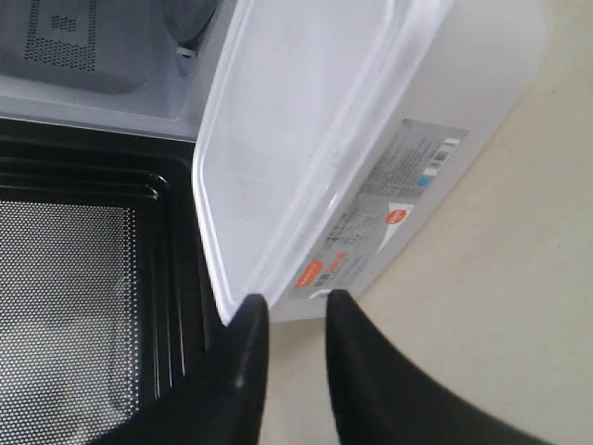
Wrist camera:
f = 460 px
The lateral move that lines the hand up with the container at pixel (314, 120) is 0.9 cm to the right.
The container at pixel (314, 120) lies ahead of the gripper tips, along the gripper axis, by 7.2 cm.
